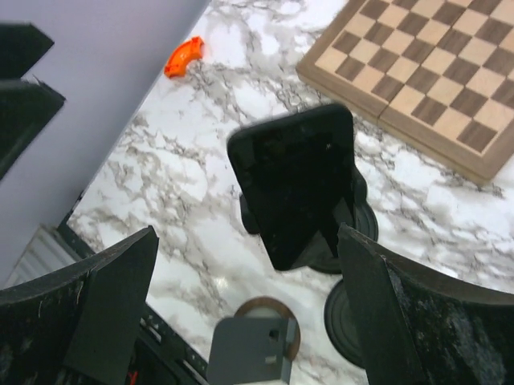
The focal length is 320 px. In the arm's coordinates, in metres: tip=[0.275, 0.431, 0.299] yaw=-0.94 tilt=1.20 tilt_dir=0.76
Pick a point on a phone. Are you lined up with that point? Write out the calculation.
Phone: pixel (291, 160)
Going straight down, the gripper lands at: (300, 259)
Error right in the image ≈ 0.015 m (measured parallel to the ground, though from here the point appears left of the landing spot)
Error up in the image ≈ 0.052 m
Image right, in the arm's axes = (cos(yaw), sin(yaw)) = (cos(-0.94), sin(-0.94)) = (0.590, -0.808)
Image up, in the arm's axes = (-sin(yaw), cos(yaw)) = (0.808, 0.590)
Move = error right × image right + error up × image up = 0.015 × (0.590, -0.808) + 0.052 × (0.808, 0.590) = (0.051, 0.019) m
Target = tip + move = (0.275, 0.431) + (0.051, 0.019) = (0.326, 0.450) m
Length of the move = √(0.051² + 0.019²) = 0.054 m
Lined up (within 0.02 m)? 0.054 ≥ 0.02, so no
